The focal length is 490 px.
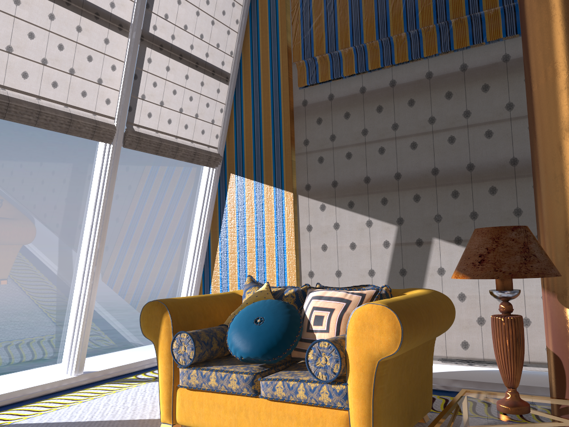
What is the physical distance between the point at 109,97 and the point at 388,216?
274 centimetres

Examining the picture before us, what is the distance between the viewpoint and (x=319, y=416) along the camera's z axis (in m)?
2.55

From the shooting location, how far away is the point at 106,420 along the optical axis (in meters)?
3.37

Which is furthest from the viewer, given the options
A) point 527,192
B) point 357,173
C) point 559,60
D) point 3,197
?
point 3,197

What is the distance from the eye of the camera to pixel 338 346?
8.26 feet

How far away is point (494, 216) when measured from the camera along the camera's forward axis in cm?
419

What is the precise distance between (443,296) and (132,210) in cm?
2736

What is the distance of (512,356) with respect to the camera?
6.81ft

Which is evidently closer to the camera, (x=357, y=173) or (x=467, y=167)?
(x=467, y=167)

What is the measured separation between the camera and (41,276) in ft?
82.1

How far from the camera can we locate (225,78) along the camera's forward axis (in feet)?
18.2

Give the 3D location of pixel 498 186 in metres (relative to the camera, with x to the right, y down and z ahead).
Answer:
(1.73, -0.27, 4.19)

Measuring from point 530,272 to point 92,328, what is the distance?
2814 centimetres

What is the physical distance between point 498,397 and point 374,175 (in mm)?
6060

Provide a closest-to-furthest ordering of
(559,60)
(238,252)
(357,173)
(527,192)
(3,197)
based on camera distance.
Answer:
(559,60) < (527,192) < (357,173) < (238,252) < (3,197)

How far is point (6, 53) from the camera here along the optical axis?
3.53 metres

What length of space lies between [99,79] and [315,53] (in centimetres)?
211

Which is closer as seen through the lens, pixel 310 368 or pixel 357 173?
pixel 310 368

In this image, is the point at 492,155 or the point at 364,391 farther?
the point at 492,155

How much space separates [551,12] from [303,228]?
3.15m

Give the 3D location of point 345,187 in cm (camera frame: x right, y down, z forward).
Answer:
(50, -32, 492)

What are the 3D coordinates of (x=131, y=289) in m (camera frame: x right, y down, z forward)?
(-9.36, 4.04, 28.20)

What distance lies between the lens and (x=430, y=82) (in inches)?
179
